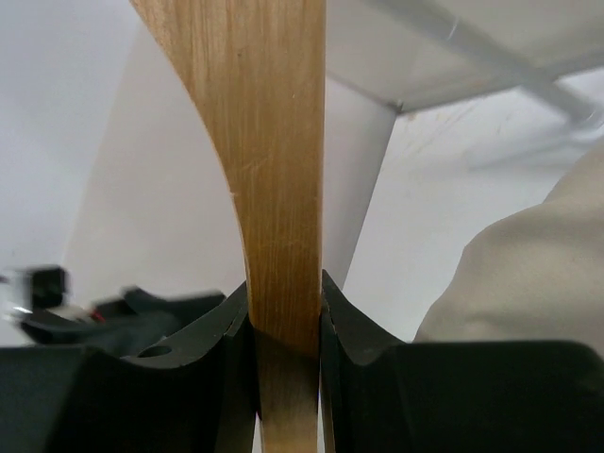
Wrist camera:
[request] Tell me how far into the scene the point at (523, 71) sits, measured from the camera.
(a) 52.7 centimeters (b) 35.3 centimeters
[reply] b
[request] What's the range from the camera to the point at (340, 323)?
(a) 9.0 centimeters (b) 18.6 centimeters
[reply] a
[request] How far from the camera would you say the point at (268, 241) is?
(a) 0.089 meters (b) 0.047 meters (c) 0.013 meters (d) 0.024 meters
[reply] a
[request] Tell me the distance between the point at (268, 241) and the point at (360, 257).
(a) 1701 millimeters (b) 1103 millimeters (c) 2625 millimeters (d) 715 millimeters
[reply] d
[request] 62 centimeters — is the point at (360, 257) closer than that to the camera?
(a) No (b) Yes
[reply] a
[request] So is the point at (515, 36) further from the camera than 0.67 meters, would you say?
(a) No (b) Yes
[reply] a
